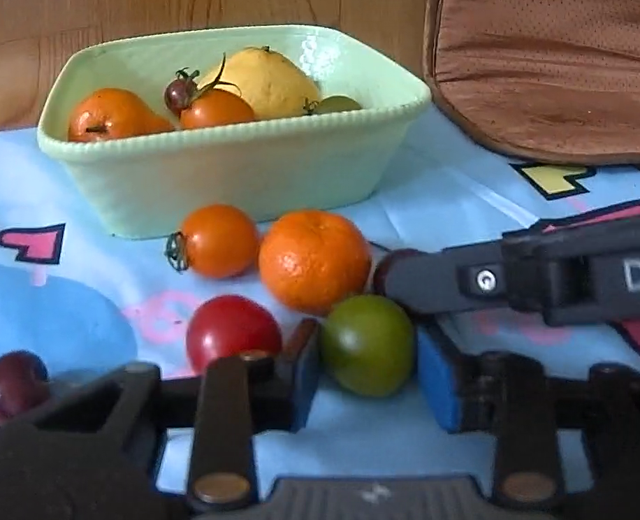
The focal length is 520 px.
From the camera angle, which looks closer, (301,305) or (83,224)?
(301,305)

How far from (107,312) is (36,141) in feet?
0.555

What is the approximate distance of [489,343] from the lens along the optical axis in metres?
0.174

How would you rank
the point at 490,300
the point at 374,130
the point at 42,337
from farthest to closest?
1. the point at 374,130
2. the point at 42,337
3. the point at 490,300

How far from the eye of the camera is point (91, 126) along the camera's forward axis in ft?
0.640

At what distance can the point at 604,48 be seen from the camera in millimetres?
383

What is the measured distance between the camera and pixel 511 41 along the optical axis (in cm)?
36.7

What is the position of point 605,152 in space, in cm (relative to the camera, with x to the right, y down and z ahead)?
(16.8, -6.2, 27.0)

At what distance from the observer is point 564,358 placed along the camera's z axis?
16.6 centimetres

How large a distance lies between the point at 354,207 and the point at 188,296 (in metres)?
0.090

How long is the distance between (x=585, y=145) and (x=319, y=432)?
0.236m

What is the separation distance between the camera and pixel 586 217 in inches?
9.30

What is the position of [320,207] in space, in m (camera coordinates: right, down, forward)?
(0.000, -0.023, 0.232)

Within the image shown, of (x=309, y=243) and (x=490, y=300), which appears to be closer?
(x=490, y=300)

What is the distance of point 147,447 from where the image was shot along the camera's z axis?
0.083 metres

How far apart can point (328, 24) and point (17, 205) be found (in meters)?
0.255

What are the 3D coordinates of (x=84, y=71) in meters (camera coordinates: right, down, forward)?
(-0.144, -0.108, 0.275)

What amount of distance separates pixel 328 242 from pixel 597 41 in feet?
1.197

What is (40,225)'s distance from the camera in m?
0.220

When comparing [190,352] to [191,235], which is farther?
[191,235]

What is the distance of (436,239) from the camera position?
219mm

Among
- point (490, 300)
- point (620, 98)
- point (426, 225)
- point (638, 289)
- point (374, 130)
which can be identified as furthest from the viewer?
point (620, 98)

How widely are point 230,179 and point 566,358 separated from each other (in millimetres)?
142
